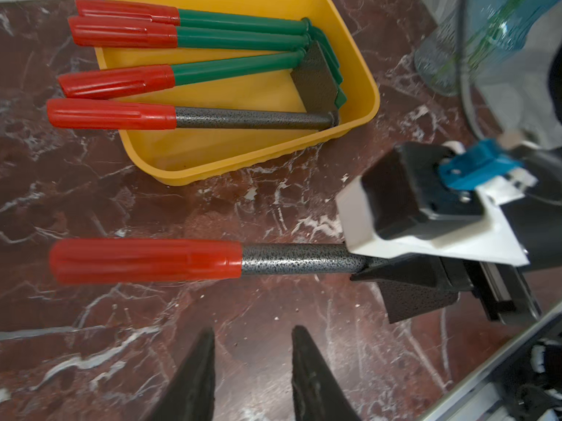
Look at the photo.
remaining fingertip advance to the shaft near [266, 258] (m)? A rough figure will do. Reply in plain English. The gripper's remaining advance to be level with the shaft near [266, 258] is 0.08 meters.
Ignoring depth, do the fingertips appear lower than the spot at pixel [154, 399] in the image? No.
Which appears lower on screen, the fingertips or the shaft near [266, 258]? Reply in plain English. The fingertips are lower in the shot.
